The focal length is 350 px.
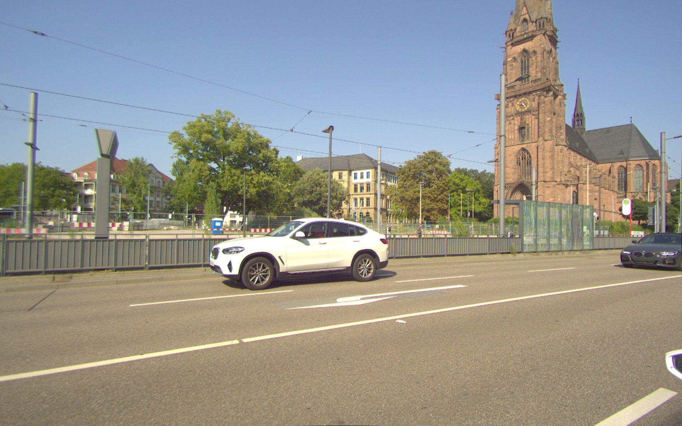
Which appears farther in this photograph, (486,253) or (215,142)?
(215,142)

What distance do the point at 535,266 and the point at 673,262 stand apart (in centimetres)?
524

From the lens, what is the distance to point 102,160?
910cm

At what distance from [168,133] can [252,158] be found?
14.0 m

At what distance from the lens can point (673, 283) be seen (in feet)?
30.1

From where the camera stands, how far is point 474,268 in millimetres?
11873

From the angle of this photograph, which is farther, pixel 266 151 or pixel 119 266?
pixel 266 151

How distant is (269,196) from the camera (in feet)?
229

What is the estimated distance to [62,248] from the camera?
853 cm

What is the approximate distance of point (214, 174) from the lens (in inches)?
2408

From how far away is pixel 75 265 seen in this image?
8.68m

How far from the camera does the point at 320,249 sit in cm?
858

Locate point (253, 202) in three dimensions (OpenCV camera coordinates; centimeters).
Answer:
(-1658, -236, 6429)

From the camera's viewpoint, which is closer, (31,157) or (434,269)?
(434,269)

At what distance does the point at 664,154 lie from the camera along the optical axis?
96.0ft

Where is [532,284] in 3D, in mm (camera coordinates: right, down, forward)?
(4600, 1610, 8518)

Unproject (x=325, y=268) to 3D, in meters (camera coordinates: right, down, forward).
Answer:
(-0.44, 1.26, 8.63)

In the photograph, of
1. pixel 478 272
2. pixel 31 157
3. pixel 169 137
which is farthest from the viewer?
pixel 169 137

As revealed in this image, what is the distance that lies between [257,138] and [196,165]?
49.7 ft

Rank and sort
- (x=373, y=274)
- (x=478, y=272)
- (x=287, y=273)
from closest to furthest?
1. (x=287, y=273)
2. (x=373, y=274)
3. (x=478, y=272)

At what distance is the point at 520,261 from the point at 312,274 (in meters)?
9.79

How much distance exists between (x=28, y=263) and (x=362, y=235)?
26.3 ft

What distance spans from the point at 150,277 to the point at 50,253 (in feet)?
7.44
